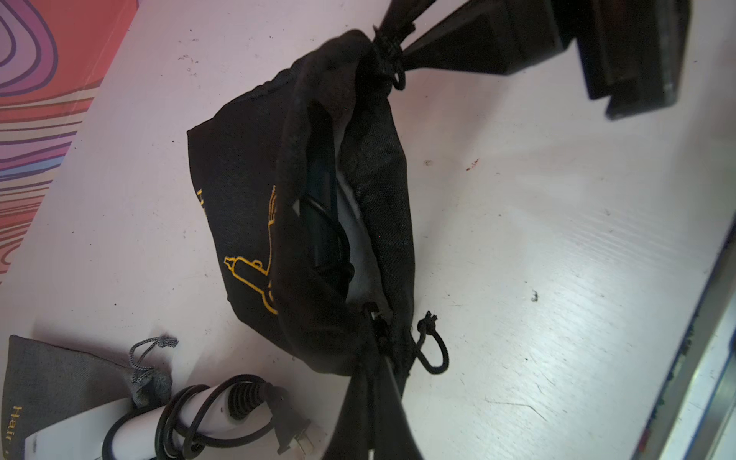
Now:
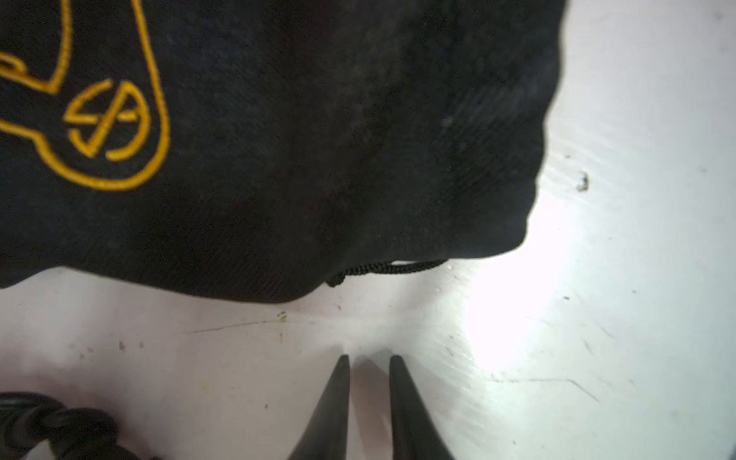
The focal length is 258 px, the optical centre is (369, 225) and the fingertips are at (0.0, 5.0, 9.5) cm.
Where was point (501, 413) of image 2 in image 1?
[490, 420]
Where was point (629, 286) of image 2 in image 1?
[562, 356]
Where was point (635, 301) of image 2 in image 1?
[566, 365]
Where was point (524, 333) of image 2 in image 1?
[503, 376]
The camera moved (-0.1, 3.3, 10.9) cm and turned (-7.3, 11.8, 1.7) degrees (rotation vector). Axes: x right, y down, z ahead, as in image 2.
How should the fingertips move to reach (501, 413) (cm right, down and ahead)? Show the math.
In image 1: (490, 420)
Lens distortion: small
With the camera's turn undone = (490, 420) rotated by (7.3, -11.8, -1.7) degrees = (428, 359)
Disparity in x = 428 − 501 = -73 px
Pixels from centre = 428 − 369 = 59 px
Depth = (focal length × move right − pixels from centre × move ahead) / disparity = (258 × (-0.1) − 59 × 10.9) / (-73) = (-25.8 − 643.1) / (-73) = -668.9 / (-73) = 9.2 cm
Right of the camera ≈ 4.7 cm
Down from the camera ≈ 6.3 cm
From the fingertips = (right, down, depth) − fingertips = (4.7, 6.3, 9.2) − (0.0, 5.0, 9.5) = (4.7, 1.3, -0.3) cm
Between the fingers? maybe
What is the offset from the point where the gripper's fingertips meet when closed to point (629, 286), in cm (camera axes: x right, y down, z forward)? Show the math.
In image 1: (562, 356)
Lens distortion: small
With the camera's turn undone = (562, 356) rotated by (7.3, -11.8, -1.7) degrees = (485, 301)
Disparity in x = 485 − 629 = -144 px
Pixels from centre = 485 − 369 = 116 px
Depth = (focal length × move right − pixels from centre × move ahead) / disparity = (258 × (-0.1) − 116 × 10.9) / (-144) = (-25.8 − 1264.4) / (-144) = -1290.2 / (-144) = 9.0 cm
Right of the camera = (x − centre x) × depth / focal length = (629 − 369) × 9.0 / 258 = 9.1 cm
Down from the camera = (y − centre y) × depth / focal length = (286 − 225) × 9.0 / 258 = 2.1 cm
From the fingertips = (right, down, depth) − fingertips = (9.1, 2.1, 9.0) − (0.0, 5.0, 9.5) = (9.1, -2.9, -0.5) cm
Between the fingers? no
